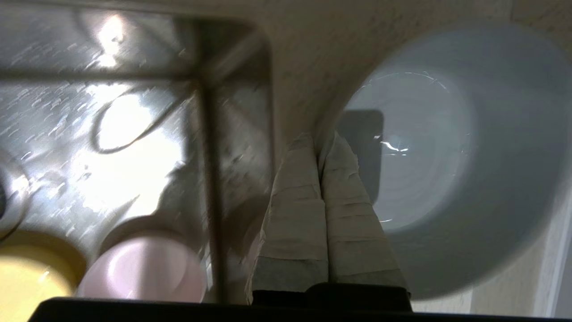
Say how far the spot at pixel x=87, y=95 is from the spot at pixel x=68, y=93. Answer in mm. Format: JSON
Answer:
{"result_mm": 18}
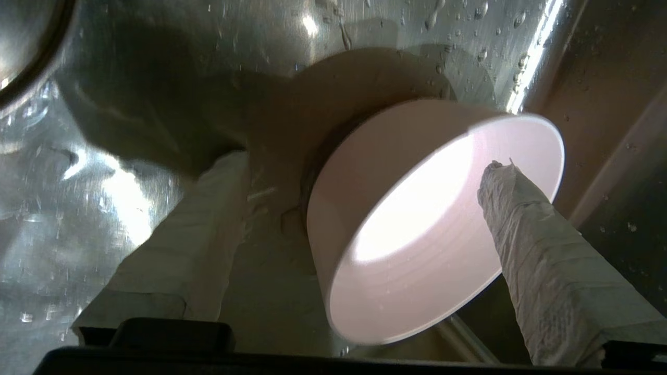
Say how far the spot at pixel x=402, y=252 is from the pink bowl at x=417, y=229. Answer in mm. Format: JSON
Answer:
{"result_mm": 16}
